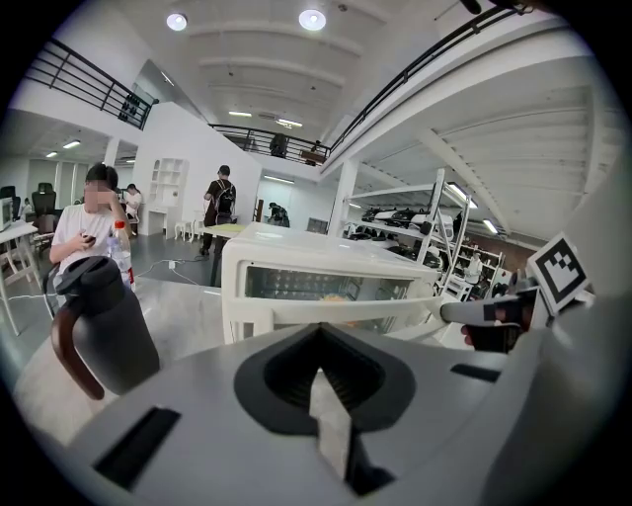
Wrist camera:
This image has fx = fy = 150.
Operator: Relative to the white handle bar seen at x=346, y=313, how far back does the surface at x=372, y=217 sit, in m? Format: JSON
Robot: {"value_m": 1.69}
Operator: Relative to the surface at x=237, y=275, how far back does the surface at x=434, y=197 sit, in m? Format: JSON
Robot: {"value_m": 0.79}
Operator: Relative to the surface at x=196, y=270, how far back does the surface at x=194, y=180 sit, in m? Format: JSON
Robot: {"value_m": 0.66}
